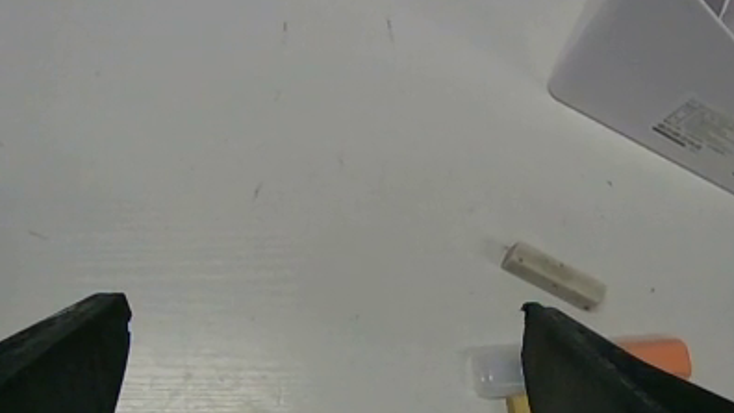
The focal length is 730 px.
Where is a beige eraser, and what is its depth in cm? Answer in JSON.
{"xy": [532, 265], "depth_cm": 38.8}
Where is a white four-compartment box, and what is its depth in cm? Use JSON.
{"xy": [727, 62], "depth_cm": 35.0}
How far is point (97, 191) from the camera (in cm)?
38.7
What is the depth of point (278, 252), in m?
0.389
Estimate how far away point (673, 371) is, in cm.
37.9
